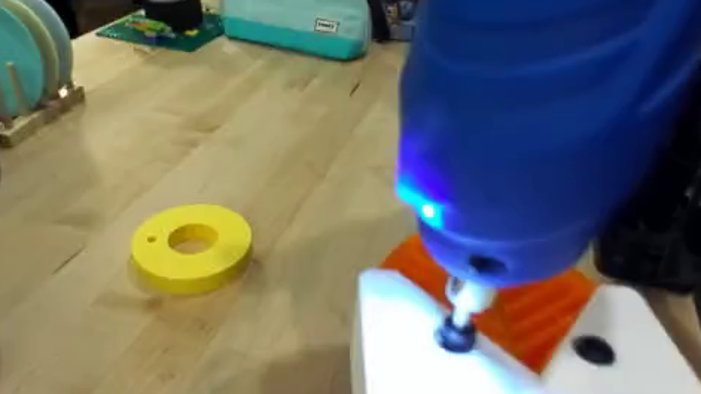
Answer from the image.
Checking the yellow disc at pixel (191,246) against the screwdriver at pixel (561,81), the one with less depth is the screwdriver.
Checking point (624,21) against point (258,290), the one with less depth is point (624,21).
Checking point (369,139) against point (484,107), the one with less depth is point (484,107).
Checking point (146,210) against point (98,345), the one with less depth is point (98,345).
